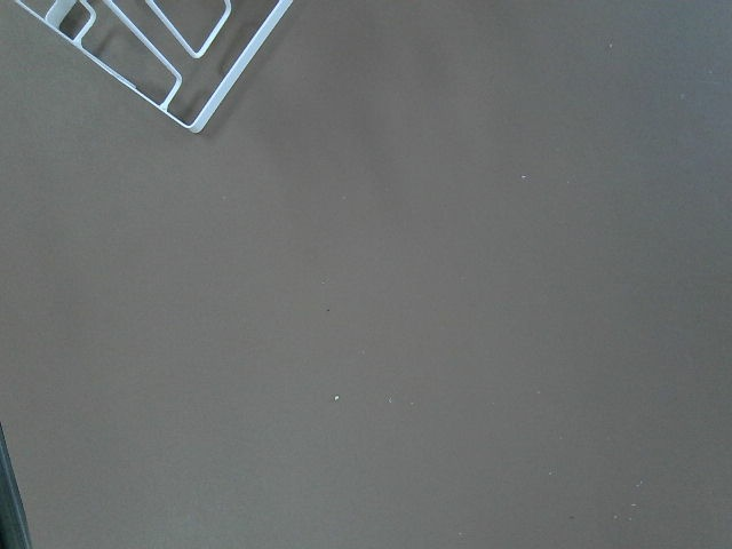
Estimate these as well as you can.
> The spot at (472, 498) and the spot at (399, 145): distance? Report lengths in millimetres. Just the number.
254
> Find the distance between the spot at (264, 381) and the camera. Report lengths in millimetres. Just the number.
380
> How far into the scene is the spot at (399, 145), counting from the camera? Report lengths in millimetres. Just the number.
374
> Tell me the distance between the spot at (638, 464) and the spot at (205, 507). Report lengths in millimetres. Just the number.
309
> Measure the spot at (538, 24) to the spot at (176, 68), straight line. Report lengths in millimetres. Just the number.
256
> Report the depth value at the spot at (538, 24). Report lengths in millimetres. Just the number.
369
